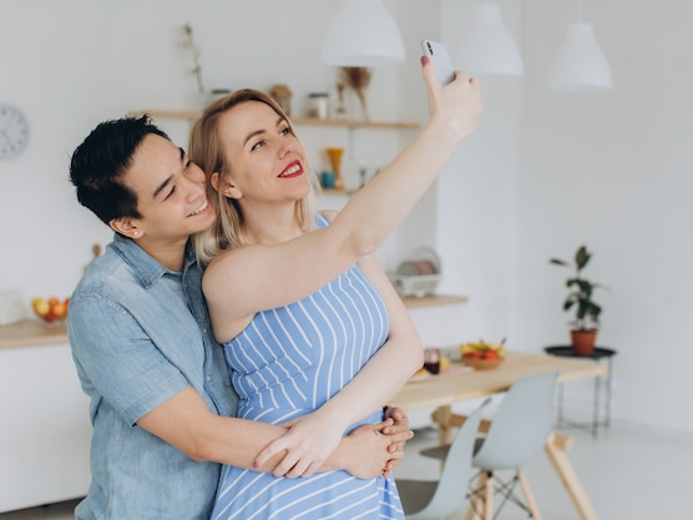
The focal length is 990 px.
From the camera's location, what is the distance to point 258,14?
5.75m

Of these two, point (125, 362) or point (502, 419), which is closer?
point (125, 362)

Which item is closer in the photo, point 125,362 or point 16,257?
point 125,362

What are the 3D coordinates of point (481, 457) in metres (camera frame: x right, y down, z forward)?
(0.48, 0.70, 3.54)

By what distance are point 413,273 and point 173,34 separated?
1.97m

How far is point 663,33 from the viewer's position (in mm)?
5961

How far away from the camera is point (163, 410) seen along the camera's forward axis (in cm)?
150

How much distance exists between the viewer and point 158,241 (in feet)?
5.33

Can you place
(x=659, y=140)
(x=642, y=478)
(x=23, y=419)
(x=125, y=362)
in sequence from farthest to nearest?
1. (x=659, y=140)
2. (x=642, y=478)
3. (x=23, y=419)
4. (x=125, y=362)

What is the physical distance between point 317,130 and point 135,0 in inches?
53.8

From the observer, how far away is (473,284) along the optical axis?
6.56 meters

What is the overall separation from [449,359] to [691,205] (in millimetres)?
2402

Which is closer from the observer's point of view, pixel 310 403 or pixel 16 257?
pixel 310 403

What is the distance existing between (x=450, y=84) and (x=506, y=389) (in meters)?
2.51

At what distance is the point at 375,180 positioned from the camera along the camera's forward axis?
1404mm

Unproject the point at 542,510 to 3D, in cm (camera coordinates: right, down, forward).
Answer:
(90, 115, 454)

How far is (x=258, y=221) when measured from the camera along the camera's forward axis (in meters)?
1.73

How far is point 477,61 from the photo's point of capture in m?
3.93

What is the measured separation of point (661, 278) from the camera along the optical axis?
604cm

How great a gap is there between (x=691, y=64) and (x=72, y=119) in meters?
3.55

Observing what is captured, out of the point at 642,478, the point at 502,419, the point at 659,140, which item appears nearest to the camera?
the point at 502,419

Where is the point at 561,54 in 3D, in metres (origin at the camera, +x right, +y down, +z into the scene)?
(0.94, -0.90, 4.35)

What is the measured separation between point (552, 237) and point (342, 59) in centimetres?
333
